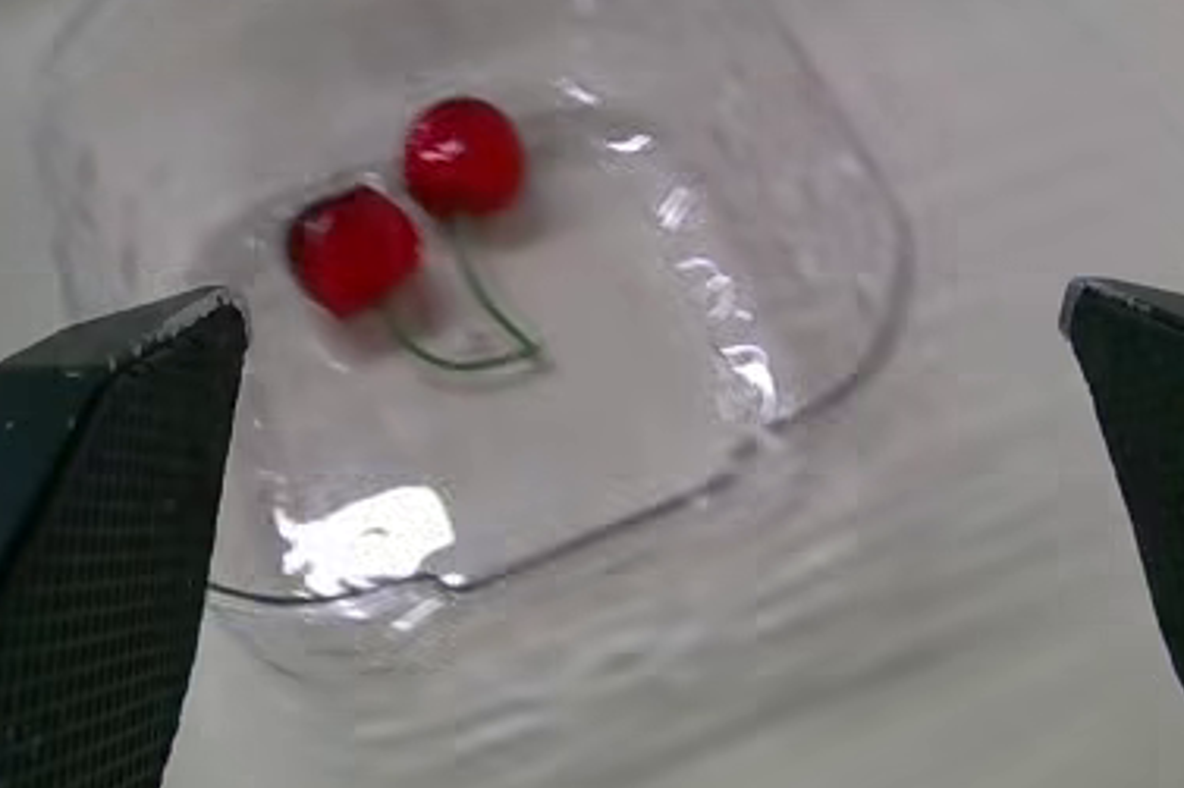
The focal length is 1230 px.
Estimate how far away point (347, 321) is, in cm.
29.8
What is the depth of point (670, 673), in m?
0.249
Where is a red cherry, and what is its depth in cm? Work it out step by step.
Pixel: (356, 246)
Edges: (305, 288), (397, 207)
Size in pixels = sqrt((397 - 305)^2 + (288 - 207)^2) = 123 px
True size ≈ 2.8 cm
Distance from the camera = focal length * true size / size in pixels = 1230 * 2.8 / 123 = 28.0 cm
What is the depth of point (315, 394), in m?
0.287
